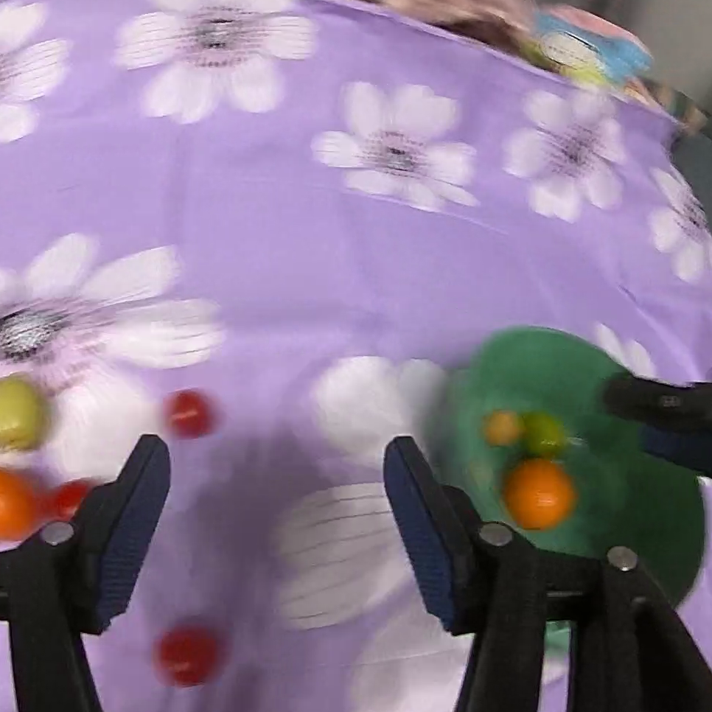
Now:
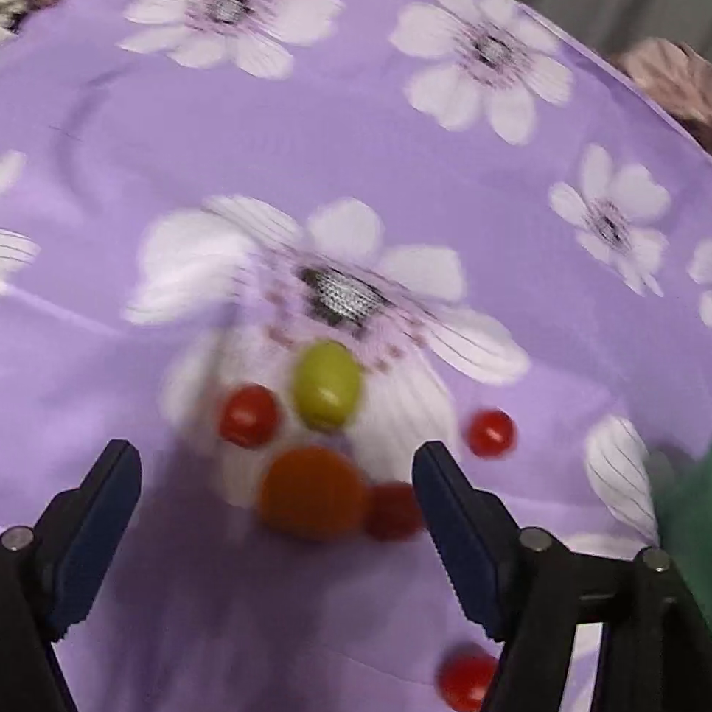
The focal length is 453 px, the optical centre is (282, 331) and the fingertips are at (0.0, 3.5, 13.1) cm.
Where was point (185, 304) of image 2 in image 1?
out of view
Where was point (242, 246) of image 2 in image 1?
out of view
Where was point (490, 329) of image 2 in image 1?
[185, 313]
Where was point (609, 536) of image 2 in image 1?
[357, 486]
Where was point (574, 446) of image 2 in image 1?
[301, 399]
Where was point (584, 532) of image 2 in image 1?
[324, 488]
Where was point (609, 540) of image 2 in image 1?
[357, 491]
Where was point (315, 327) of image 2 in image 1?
[7, 367]
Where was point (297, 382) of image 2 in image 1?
out of view
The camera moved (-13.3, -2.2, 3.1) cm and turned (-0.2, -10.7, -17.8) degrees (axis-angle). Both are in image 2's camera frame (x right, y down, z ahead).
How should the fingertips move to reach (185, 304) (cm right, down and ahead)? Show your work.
Match in image 1: out of view, so can't triangulate
Estimated depth ≈ 21.0 cm
Right of the camera = (x − centre x) × depth ÷ focal length = (185 − 282) × 21.0 ÷ 453 = -4.5 cm
Down from the camera = (y − centre y) × depth ÷ focal length = (304 − 331) × 21.0 ÷ 453 = -1.3 cm
From the fingertips = (right, down, depth) − fingertips = (-4.5, -1.3, 21.0) − (0.0, 3.5, 13.1) = (-4.5, -4.8, 7.9) cm
If I closed now, would that point be between the fingertips? no
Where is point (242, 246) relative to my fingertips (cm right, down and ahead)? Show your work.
Match in image 1: out of view, so can't triangulate
Estimated depth ≈ 22.4 cm
Right of the camera = (x − centre x) × depth ÷ focal length = (242 − 282) × 22.4 ÷ 453 = -2.0 cm
Down from the camera = (y − centre y) × depth ÷ focal length = (246 − 331) × 22.4 ÷ 453 = -4.2 cm
From the fingertips = (right, down, depth) − fingertips = (-2.0, -4.2, 22.4) − (0.0, 3.5, 13.1) = (-2.0, -7.7, 9.3) cm
If I closed now, would that point be between the fingertips? no
